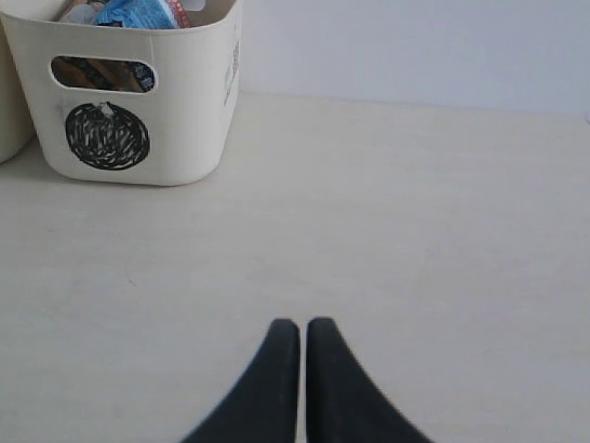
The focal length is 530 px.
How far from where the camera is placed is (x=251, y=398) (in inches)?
3.28

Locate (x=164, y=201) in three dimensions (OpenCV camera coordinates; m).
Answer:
(-0.112, -0.017, 0.464)

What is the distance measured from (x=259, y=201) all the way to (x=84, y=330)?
18.5 centimetres

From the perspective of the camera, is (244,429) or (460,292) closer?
(244,429)

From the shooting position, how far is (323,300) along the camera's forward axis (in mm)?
375

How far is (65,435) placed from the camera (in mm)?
287

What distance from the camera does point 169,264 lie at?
15.72 inches

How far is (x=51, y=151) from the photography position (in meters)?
0.461

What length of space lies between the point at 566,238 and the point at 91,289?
382 millimetres

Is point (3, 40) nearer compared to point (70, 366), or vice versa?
point (70, 366)

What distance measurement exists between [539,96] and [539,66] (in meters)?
0.040

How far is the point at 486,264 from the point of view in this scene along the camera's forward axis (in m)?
0.418

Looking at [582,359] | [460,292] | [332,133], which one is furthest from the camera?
[332,133]

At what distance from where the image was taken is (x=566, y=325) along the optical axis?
0.369m

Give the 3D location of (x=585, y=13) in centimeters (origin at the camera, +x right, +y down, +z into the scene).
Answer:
(32.0, -23.0, 58.2)

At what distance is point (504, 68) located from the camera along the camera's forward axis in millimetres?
625

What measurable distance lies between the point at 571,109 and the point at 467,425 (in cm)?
49.5
